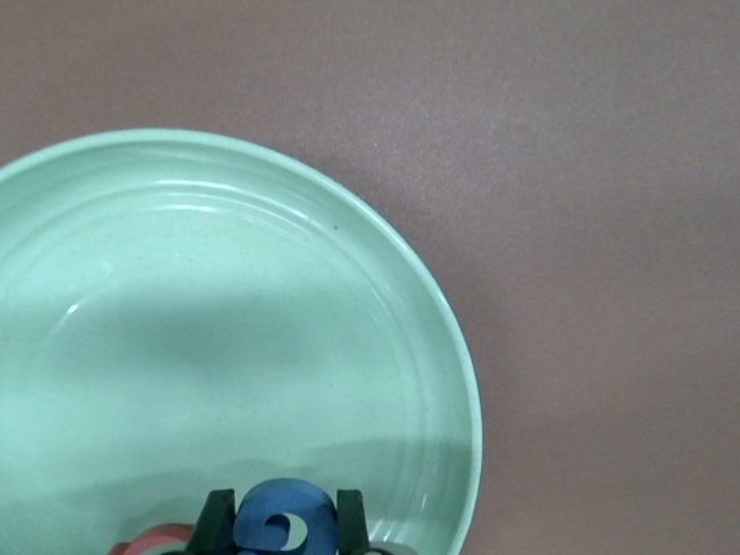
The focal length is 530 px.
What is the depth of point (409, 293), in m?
0.164
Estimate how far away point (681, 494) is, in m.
0.194
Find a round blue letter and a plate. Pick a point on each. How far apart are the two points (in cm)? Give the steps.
Round blue letter: at (277, 554), depth ≈ 15.3 cm
Plate: at (155, 341), depth ≈ 18.2 cm
Difference in the image plane ≈ 7.6 cm
Depth difference = 18.2 - 15.3 = 2.9 cm
Distance = sqrt(difference in the image plane^2 + depth difference^2) = sqrt(7.6^2 + 2.9^2) = 8.1 cm
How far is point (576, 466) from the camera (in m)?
0.192
